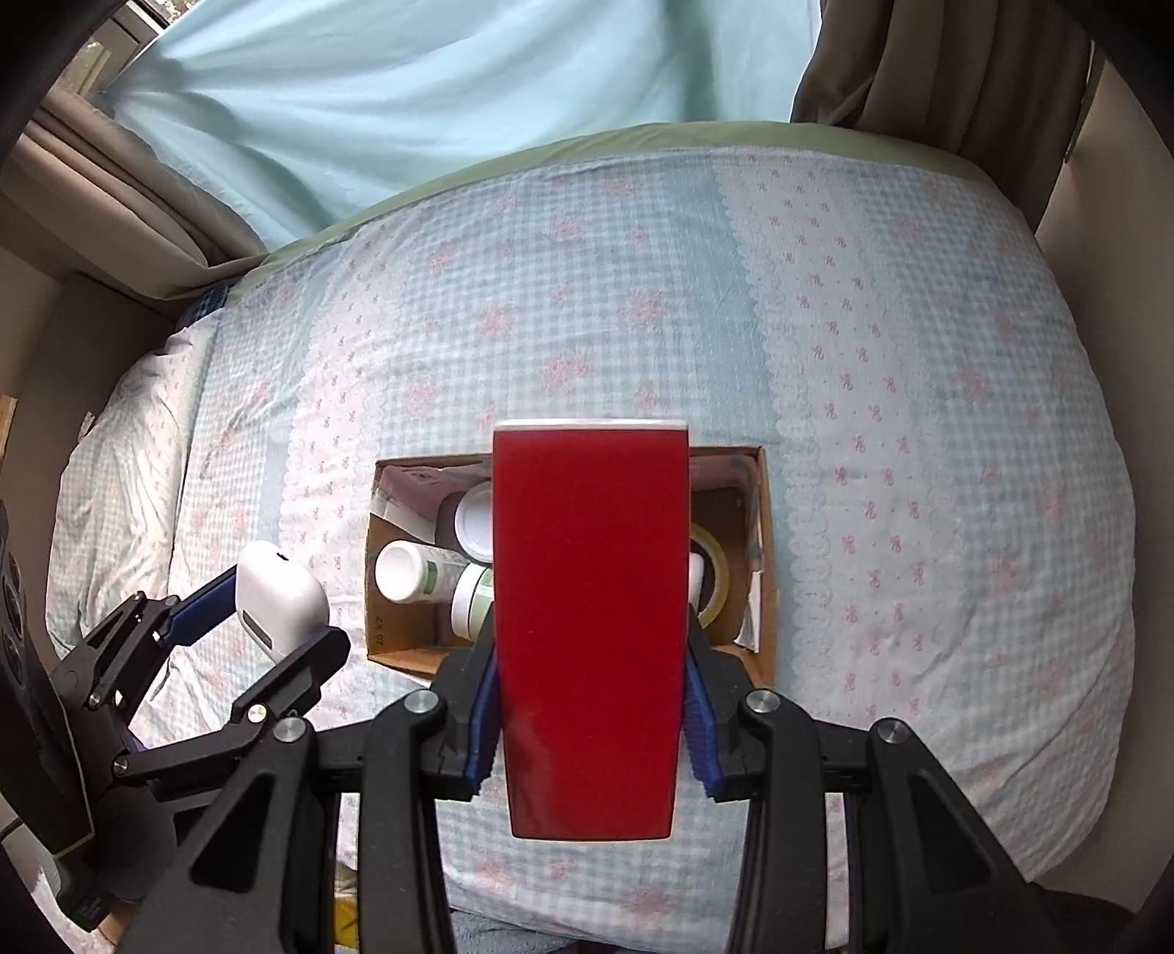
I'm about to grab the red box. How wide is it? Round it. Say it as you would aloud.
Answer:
Four centimetres
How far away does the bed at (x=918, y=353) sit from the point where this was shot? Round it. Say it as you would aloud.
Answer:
Thirty-four centimetres
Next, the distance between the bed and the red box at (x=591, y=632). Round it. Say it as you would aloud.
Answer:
Forty-five centimetres
